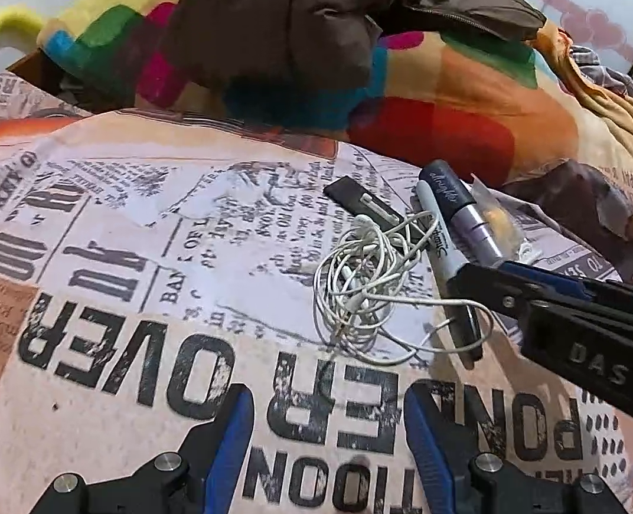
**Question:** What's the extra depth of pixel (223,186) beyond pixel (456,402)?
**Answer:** 6.6 cm

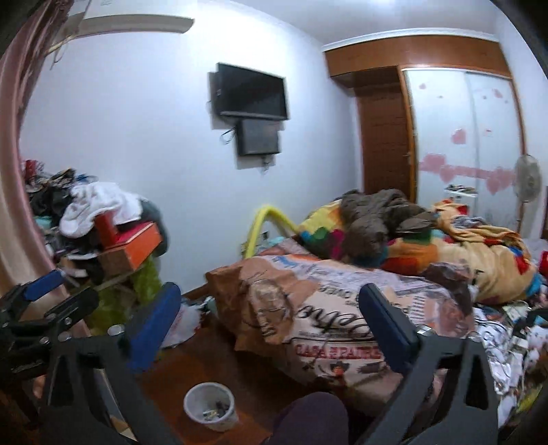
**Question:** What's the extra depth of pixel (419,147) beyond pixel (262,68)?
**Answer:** 26.2 cm

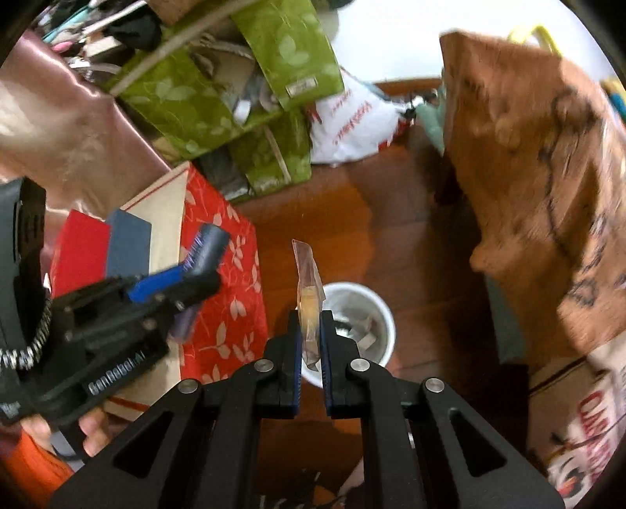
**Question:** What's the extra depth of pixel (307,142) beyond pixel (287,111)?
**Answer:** 27.3 cm

